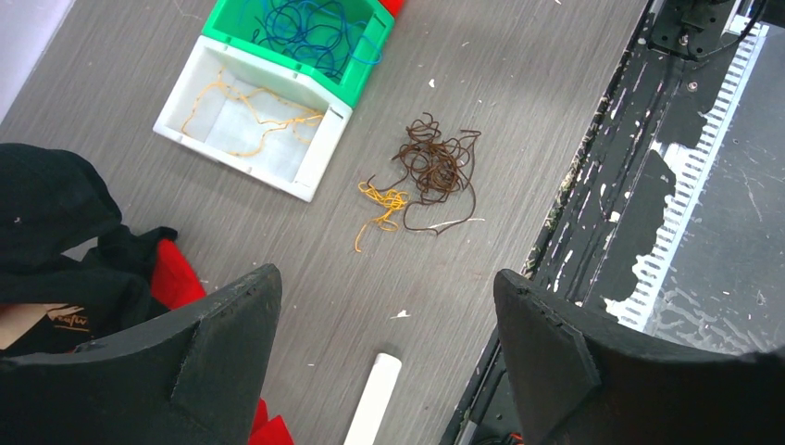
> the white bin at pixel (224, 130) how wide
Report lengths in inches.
4.7 in.
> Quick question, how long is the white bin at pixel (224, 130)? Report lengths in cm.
18.6 cm.
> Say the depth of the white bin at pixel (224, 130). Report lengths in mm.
507 mm.
